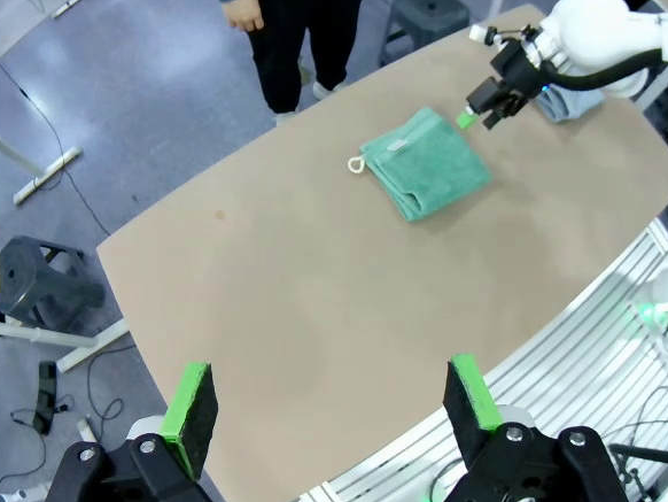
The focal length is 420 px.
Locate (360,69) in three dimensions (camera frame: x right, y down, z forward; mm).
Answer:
(131, -875, 1882)

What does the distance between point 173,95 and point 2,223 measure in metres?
1.19

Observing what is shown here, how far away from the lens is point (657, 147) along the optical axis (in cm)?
74.3

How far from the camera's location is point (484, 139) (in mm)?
762

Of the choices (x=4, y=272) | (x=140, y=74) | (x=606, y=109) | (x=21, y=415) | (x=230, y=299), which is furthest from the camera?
(x=140, y=74)

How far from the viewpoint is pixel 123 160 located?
1830mm

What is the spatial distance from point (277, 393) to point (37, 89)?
2.58 m

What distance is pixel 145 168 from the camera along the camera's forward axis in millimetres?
1807

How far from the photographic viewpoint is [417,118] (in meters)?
0.78

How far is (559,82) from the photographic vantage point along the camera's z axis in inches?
19.92

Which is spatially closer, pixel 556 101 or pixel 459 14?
pixel 556 101

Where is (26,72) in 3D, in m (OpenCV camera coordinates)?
(-2.068, -1.209, 2.081)

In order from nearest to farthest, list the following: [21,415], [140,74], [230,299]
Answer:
[230,299]
[21,415]
[140,74]

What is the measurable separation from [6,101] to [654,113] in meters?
3.99

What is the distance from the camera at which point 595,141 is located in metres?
0.75

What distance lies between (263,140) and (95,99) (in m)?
1.77

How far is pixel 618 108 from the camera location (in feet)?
2.54

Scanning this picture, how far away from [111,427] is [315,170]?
1.48m

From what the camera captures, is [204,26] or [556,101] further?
[204,26]

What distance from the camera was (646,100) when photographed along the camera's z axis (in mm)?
1460

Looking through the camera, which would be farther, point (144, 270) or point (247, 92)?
point (247, 92)

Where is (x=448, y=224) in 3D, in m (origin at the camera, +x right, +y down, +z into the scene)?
(0.202, -0.047, 0.719)

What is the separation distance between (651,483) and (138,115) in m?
2.47
